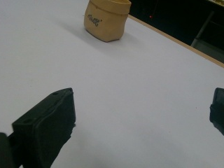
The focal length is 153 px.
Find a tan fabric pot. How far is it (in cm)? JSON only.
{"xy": [105, 19], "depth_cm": 27.5}
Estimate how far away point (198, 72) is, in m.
0.318
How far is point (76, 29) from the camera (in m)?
0.312
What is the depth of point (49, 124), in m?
0.065
